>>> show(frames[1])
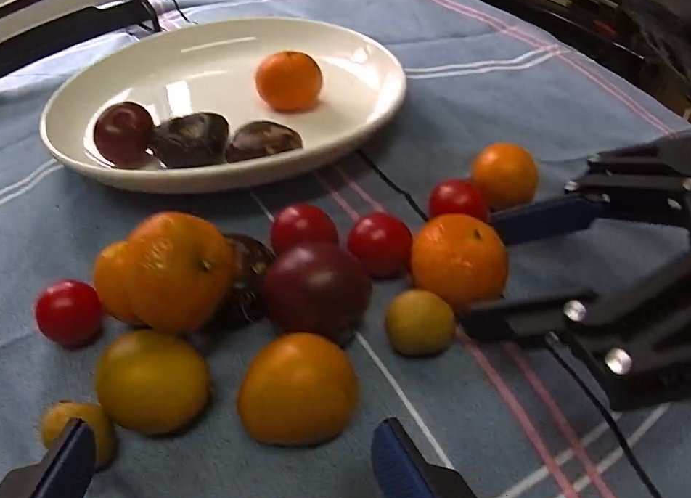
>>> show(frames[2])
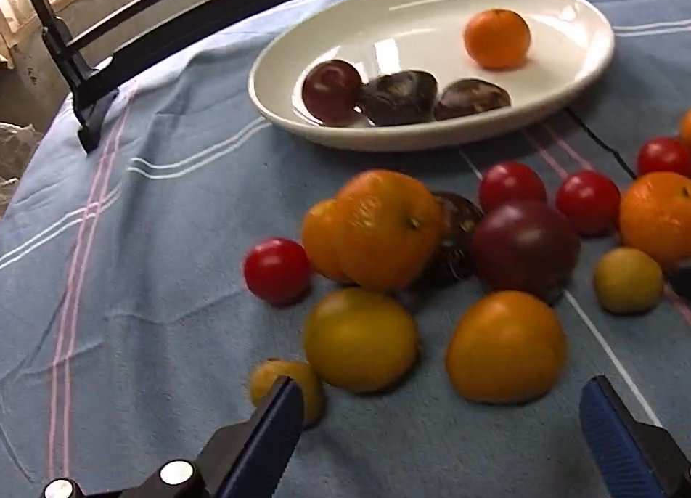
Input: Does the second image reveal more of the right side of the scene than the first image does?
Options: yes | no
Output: no
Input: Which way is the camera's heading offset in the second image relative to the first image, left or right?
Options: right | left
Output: left
